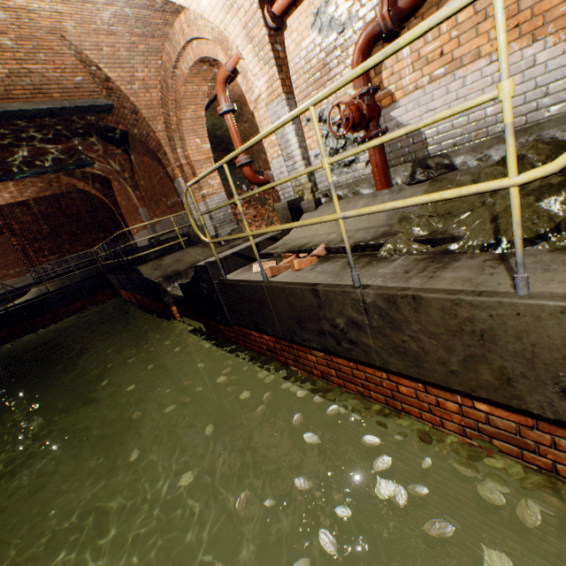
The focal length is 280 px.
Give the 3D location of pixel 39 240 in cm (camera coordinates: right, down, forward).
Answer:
(-1201, -211, 1395)

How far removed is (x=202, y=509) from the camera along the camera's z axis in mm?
6297

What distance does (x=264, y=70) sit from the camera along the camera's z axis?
4434 mm

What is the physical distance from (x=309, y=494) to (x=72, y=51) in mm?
9636

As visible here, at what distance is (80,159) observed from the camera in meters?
10.8

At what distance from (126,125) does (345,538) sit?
10.7m

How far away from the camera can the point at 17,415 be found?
44.2 feet

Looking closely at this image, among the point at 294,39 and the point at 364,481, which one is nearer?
the point at 364,481

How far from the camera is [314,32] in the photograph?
152 inches

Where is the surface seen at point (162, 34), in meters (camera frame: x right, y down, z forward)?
(-2.59, -5.33, 6.06)

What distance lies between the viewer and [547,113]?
103 inches

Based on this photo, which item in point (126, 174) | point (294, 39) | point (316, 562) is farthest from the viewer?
point (126, 174)

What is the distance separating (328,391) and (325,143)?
3669 mm

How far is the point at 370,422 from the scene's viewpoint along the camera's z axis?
2.82 m

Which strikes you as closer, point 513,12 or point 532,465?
point 532,465

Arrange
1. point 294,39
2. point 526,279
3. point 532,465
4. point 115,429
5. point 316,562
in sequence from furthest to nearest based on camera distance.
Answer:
point 115,429 > point 316,562 > point 294,39 > point 532,465 > point 526,279

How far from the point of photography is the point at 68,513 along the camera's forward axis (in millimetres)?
7734

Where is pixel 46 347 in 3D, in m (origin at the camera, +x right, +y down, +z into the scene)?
(-10.46, 2.83, 12.51)

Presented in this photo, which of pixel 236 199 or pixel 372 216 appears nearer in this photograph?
pixel 236 199

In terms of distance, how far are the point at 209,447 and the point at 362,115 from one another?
8192 millimetres

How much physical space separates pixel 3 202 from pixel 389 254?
57.7ft

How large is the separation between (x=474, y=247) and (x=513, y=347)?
0.88 metres

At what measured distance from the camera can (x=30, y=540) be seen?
732cm
